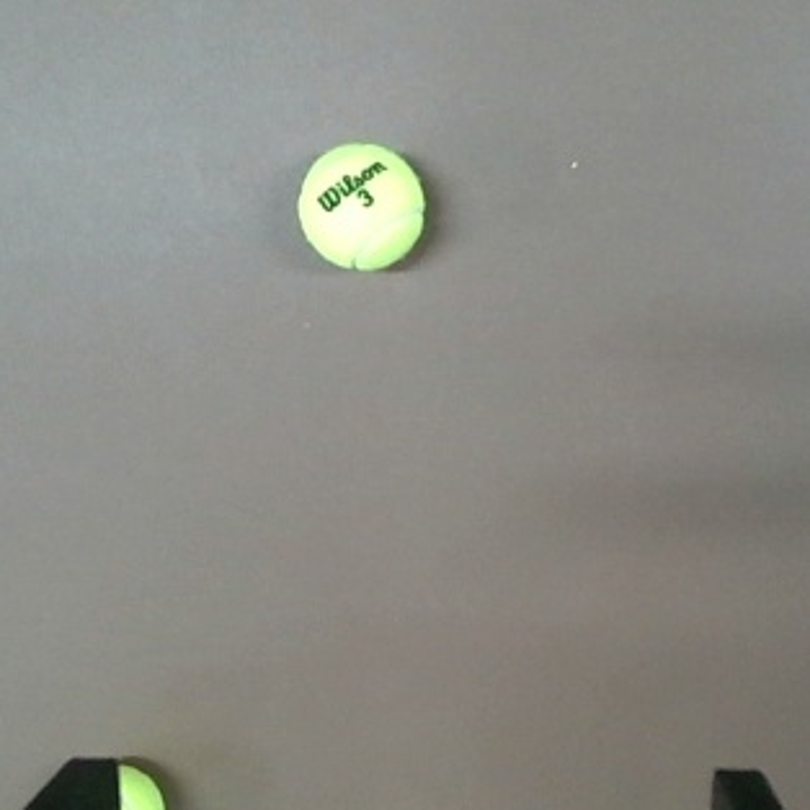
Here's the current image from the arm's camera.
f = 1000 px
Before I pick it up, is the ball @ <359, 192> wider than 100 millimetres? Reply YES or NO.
NO
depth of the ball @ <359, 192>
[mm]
526
